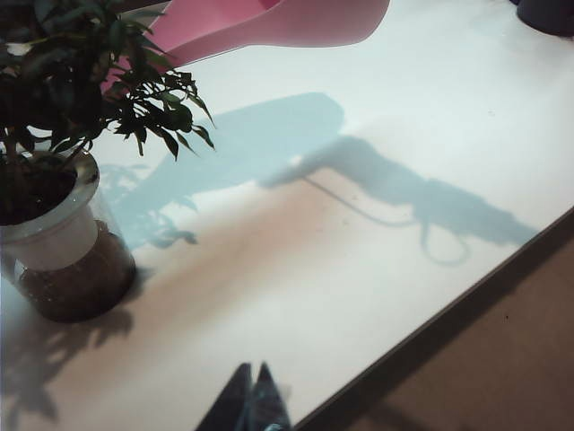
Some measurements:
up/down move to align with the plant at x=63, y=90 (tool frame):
Up by 1.3 inches.
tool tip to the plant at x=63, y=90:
7.6 inches.
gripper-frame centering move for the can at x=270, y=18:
Left by 0.6 inches and up by 2.3 inches.
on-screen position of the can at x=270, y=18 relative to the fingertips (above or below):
Above.
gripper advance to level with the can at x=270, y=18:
13.3 inches.
